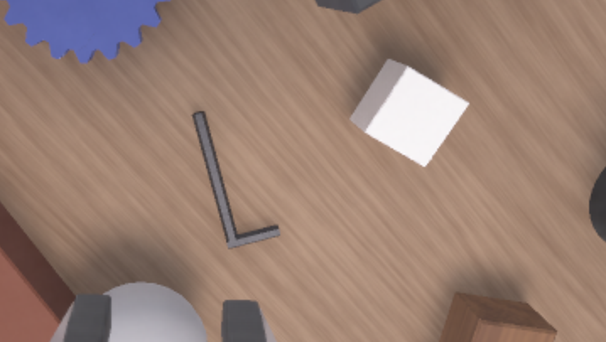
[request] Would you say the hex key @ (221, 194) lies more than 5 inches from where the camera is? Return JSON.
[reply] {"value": true}
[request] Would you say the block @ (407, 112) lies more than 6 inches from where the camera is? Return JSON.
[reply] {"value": true}
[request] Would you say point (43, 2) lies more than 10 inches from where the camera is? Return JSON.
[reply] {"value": false}
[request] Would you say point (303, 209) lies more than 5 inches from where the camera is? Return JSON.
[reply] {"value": true}
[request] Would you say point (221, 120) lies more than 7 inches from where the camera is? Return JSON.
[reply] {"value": true}
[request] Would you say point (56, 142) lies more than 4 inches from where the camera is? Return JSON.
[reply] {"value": true}
